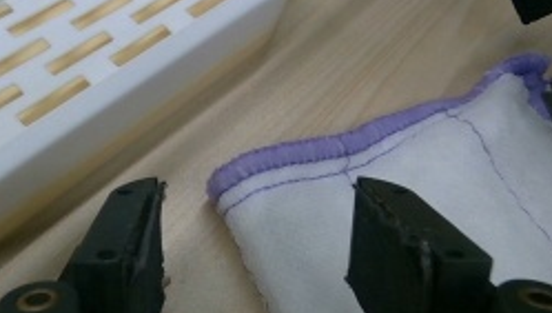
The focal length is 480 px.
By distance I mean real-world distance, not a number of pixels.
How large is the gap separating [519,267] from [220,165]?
8.5 centimetres

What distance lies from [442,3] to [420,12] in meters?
0.013

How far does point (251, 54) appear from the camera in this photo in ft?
0.537

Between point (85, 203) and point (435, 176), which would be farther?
point (435, 176)

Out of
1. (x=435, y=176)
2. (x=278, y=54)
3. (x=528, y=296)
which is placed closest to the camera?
(x=528, y=296)

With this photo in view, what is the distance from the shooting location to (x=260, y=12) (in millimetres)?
150

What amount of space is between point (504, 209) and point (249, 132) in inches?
3.16

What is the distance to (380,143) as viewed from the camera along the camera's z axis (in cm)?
15.3

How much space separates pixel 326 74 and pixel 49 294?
0.418 feet

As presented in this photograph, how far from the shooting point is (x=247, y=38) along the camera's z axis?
0.154 meters

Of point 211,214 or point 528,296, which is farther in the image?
point 211,214

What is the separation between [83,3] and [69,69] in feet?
0.089

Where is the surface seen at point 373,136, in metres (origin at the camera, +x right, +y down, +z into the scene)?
(0.030, -0.006, 0.154)

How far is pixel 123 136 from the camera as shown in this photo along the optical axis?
13.0cm

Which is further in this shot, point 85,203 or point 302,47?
point 302,47

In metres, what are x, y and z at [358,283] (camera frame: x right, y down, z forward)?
(0.015, 0.024, 0.094)

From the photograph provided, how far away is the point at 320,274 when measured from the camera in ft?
0.403

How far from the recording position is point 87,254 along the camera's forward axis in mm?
69

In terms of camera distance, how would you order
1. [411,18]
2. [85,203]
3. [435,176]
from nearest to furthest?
[85,203], [435,176], [411,18]

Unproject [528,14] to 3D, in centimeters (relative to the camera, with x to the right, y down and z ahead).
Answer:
(9.1, -5.1, 18.9)

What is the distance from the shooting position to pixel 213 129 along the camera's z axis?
0.484 ft

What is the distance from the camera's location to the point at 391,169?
0.472 feet

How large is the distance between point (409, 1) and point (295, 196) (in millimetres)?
113
